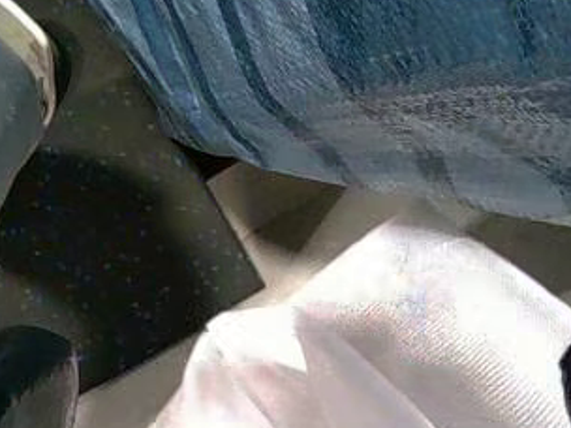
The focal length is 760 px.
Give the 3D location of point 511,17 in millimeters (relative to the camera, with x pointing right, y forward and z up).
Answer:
(42, 151, 37)

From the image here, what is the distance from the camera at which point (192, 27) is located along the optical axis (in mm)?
263

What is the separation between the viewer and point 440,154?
0.225 meters

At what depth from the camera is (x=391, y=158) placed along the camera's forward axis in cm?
24.9

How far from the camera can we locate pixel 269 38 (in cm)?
22.3

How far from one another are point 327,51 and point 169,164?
1.319ft

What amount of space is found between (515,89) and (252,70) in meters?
0.101

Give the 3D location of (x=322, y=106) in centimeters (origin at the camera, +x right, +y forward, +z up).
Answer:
(1.1, 23.3, 3.2)

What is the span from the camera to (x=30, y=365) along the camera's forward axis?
7.9cm

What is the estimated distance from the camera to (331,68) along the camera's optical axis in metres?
0.210

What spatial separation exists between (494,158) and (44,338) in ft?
0.498

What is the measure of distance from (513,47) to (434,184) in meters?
0.097

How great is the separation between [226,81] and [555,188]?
11.9 cm

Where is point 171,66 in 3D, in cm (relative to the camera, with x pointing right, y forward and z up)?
(-4.7, 31.3, 6.0)

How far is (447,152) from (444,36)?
0.059 meters

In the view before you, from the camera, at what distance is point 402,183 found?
26.3 centimetres

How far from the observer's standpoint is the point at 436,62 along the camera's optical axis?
0.175 meters

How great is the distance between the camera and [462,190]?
0.242m
